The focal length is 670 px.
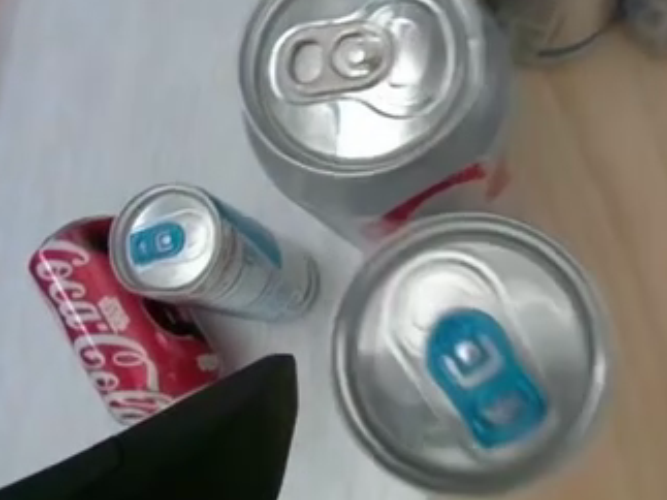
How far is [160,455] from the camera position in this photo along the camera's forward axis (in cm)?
7.4

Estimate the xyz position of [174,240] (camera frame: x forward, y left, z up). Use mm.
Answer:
(301, 66, 4)

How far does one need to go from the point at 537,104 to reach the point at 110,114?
321mm

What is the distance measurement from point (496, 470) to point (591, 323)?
3.1 cm

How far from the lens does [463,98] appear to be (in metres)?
0.139

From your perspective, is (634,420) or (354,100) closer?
(354,100)

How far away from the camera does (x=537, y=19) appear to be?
22.1 cm

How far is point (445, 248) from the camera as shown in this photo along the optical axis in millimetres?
123

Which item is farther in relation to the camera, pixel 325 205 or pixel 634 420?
pixel 634 420

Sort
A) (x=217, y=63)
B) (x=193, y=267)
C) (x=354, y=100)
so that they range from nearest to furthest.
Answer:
(x=354, y=100), (x=193, y=267), (x=217, y=63)

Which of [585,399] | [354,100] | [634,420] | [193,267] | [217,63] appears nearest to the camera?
[585,399]

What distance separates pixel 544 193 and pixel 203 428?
0.653 feet

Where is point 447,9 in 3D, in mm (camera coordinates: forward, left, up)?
(143, -25, 52)

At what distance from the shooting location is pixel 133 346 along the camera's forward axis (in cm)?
37.5

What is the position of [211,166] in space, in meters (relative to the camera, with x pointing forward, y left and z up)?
(0.454, 0.077, 0.054)

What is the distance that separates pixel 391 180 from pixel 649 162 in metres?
0.147

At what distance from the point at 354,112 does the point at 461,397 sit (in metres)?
0.064

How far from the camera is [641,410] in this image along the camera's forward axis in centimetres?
22.7

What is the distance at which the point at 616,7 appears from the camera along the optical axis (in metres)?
0.236

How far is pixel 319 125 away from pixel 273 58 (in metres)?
0.019

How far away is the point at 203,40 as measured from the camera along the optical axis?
0.471 meters

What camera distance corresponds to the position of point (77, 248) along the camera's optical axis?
39.4 cm

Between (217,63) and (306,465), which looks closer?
(306,465)
